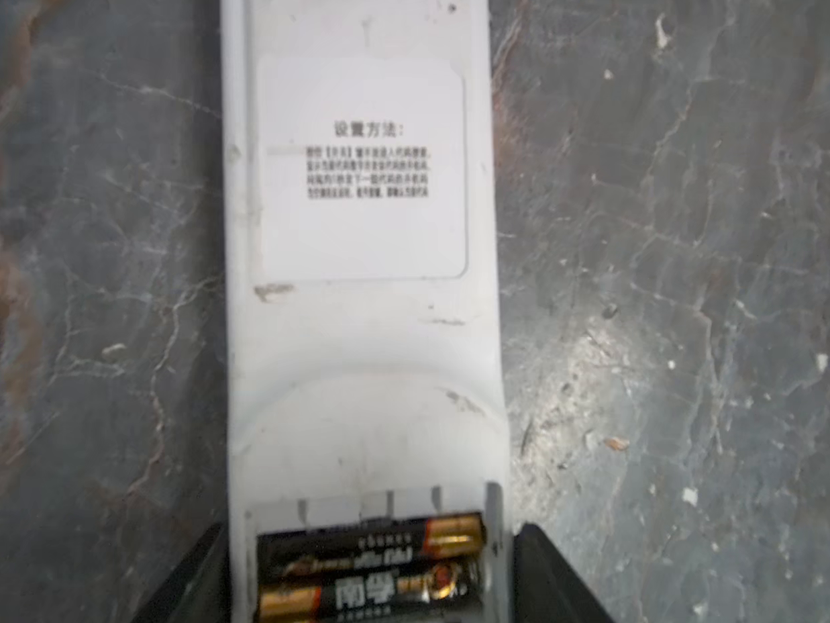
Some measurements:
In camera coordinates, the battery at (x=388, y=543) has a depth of 3 inches.
